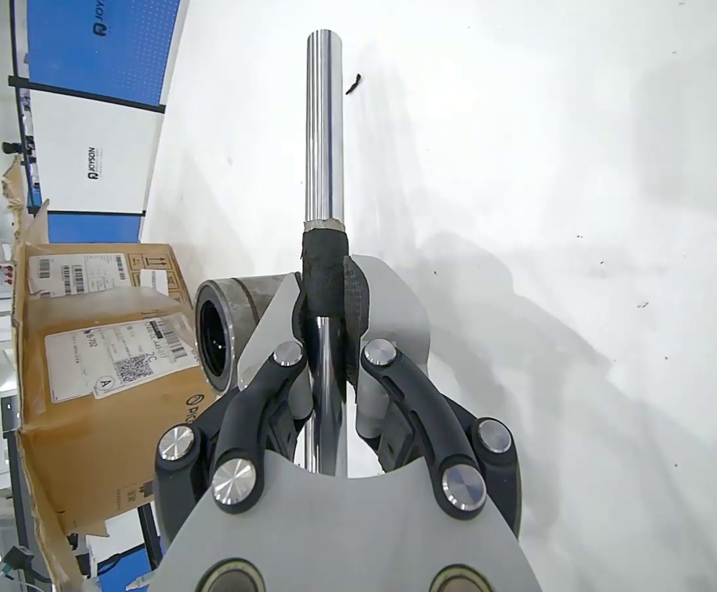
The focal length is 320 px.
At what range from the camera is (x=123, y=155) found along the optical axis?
2.745 metres

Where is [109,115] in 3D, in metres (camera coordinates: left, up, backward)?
(2.057, 1.468, -2.408)

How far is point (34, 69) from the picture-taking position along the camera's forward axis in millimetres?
1905

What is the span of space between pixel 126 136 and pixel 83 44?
79.2 cm

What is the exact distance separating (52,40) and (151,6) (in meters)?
0.692

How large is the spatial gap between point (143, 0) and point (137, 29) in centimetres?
20.7

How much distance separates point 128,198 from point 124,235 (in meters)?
0.569

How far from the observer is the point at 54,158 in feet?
8.240

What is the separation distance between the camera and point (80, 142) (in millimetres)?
2494

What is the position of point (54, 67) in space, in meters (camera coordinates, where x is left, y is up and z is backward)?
(2.155, 1.596, -1.954)

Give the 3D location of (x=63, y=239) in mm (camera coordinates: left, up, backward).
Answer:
(3161, 590, -3247)

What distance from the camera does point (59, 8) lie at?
167.3 cm

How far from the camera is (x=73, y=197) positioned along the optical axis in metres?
2.903

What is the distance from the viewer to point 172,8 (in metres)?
1.932

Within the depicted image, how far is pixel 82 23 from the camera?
5.905ft

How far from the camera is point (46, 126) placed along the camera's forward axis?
2.273 metres
